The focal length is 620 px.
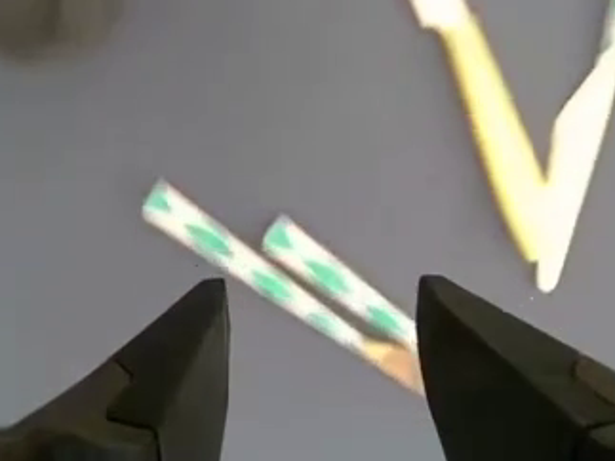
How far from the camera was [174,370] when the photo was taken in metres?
0.070

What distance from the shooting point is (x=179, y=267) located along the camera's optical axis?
0.289 metres

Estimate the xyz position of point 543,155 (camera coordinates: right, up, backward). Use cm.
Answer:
(10.7, 3.5, -29.1)

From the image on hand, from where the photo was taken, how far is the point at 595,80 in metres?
0.285

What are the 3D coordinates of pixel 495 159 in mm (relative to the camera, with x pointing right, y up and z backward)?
(84, 32, -285)

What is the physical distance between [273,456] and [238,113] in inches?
6.82

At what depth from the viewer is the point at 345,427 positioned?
12.54 inches

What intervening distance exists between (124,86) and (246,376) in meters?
0.149

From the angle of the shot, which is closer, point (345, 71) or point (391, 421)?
point (345, 71)

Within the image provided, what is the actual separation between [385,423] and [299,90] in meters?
0.171

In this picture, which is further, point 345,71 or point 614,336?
point 614,336

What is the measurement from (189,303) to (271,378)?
22.3 centimetres

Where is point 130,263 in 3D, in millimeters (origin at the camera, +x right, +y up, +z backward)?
(-83, -16, -286)

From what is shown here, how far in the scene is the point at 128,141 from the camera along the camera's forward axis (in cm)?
27.2

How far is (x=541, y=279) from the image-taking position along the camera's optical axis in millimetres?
305

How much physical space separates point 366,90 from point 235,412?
16.8 cm

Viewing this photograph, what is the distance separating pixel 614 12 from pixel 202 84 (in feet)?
0.601

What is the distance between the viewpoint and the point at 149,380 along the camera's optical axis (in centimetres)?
6.7

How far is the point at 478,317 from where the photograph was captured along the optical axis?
0.300 ft

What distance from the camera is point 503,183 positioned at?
28.8cm
